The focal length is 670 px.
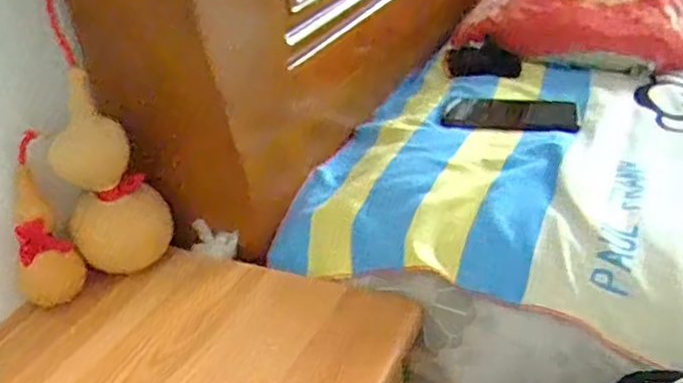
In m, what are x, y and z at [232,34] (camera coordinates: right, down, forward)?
(-0.134, -0.192, 0.836)

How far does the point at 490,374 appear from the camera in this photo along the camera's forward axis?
59.6 centimetres

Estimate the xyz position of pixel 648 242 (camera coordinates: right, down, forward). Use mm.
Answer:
(266, 45, 583)

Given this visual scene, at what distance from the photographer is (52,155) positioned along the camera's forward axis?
62.6 cm

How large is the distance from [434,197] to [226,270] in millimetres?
218

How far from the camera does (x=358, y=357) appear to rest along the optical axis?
55.9cm

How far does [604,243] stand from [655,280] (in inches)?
2.05

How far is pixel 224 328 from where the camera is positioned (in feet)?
1.980

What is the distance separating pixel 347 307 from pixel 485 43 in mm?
542

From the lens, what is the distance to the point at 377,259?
0.656 m

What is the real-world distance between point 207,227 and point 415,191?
8.72 inches

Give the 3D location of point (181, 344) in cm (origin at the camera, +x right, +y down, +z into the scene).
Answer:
(-14.2, 13.6, 59.1)

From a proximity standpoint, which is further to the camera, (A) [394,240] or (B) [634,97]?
(B) [634,97]

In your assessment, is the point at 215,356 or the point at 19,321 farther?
the point at 19,321

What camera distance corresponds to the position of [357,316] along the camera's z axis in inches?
23.91

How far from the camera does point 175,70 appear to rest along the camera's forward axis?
0.780 metres

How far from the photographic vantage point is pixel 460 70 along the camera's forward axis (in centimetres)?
103.8

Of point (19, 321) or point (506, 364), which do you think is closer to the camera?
point (506, 364)

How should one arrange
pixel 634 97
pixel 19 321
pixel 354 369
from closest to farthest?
1. pixel 354 369
2. pixel 19 321
3. pixel 634 97

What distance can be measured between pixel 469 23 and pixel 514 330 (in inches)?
24.02

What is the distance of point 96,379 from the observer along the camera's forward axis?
0.565m

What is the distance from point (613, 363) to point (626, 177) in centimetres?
22.2

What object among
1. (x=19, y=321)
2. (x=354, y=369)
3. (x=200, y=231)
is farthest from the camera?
(x=200, y=231)
